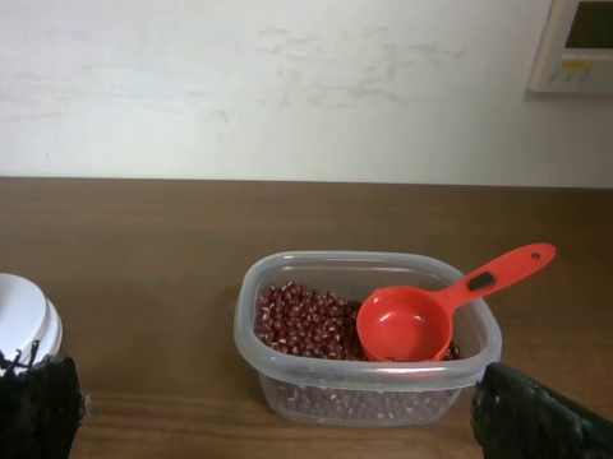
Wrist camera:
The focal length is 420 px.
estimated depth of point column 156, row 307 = 361 millimetres
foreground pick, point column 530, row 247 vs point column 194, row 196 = point column 530, row 247
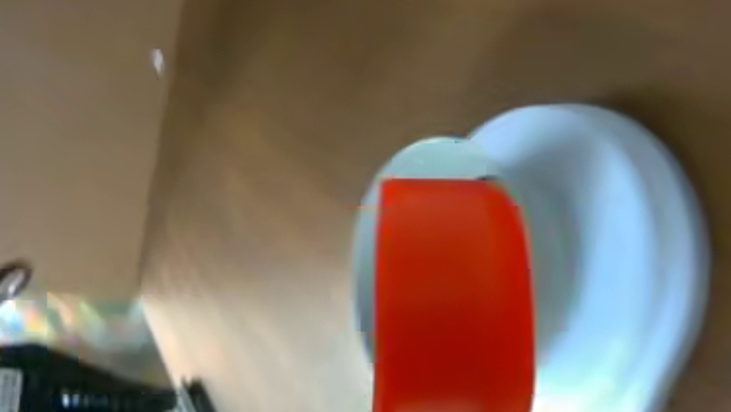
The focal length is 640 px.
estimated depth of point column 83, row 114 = 967 millimetres
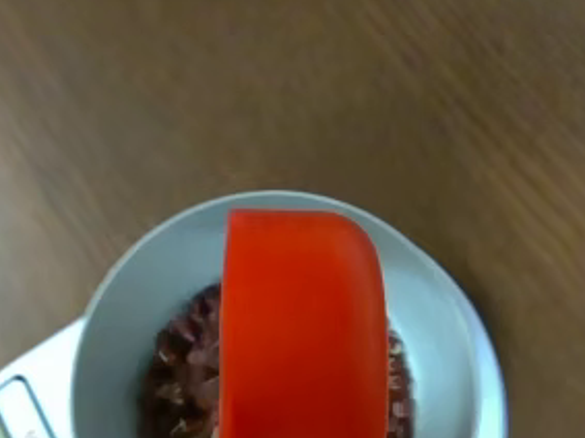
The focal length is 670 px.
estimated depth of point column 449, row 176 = 303 millimetres
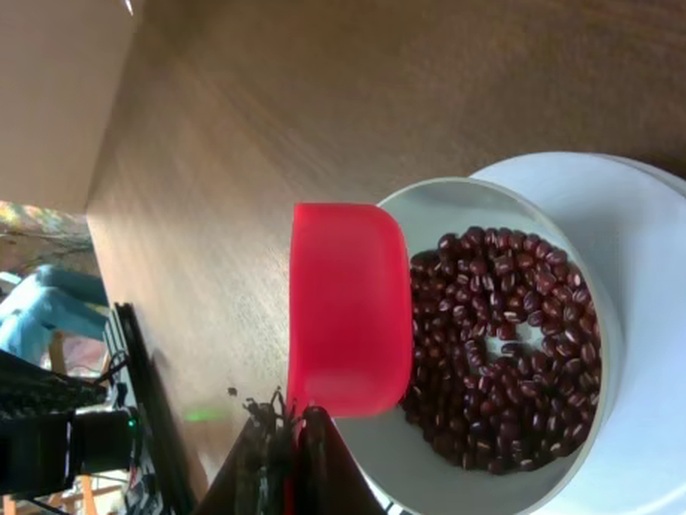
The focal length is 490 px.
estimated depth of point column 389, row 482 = 179 millimetres
